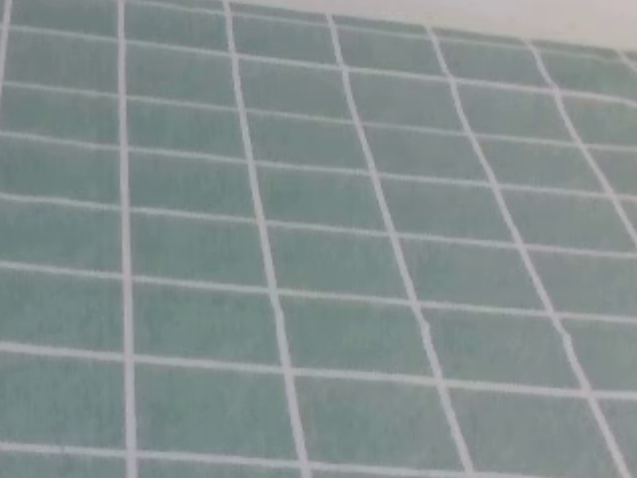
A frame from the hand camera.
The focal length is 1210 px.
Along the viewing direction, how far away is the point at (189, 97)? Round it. 51 cm.
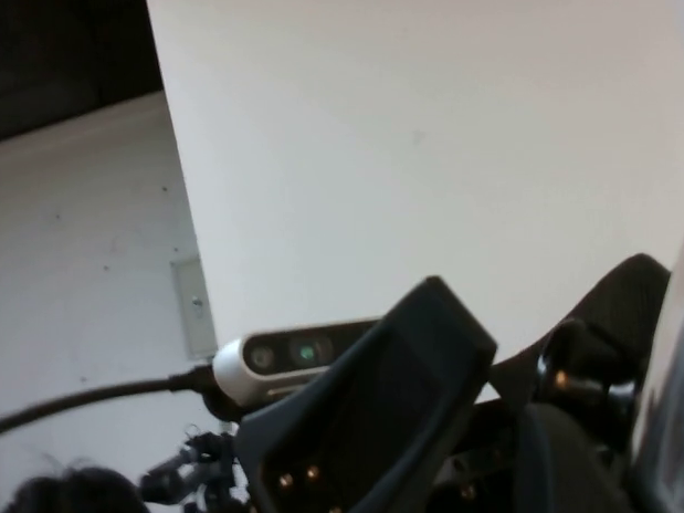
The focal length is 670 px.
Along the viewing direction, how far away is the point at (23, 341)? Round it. 201 cm.
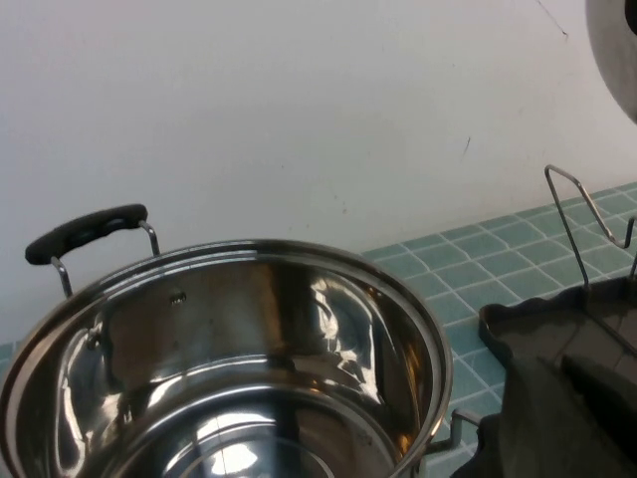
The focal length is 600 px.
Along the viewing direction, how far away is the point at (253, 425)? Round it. 46 cm.
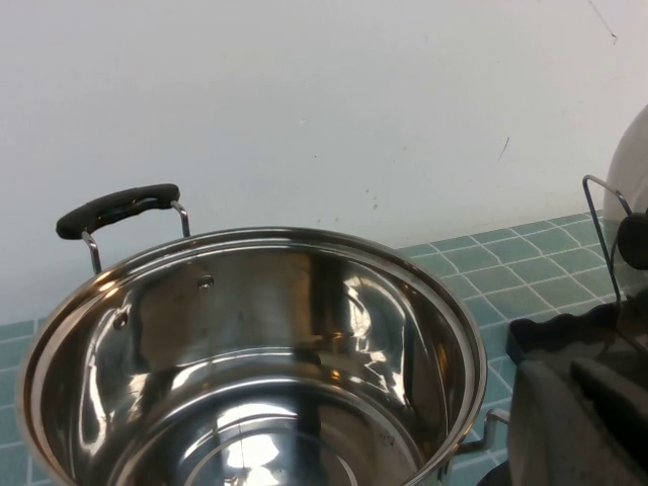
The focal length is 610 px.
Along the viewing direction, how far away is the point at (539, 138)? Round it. 68 cm.
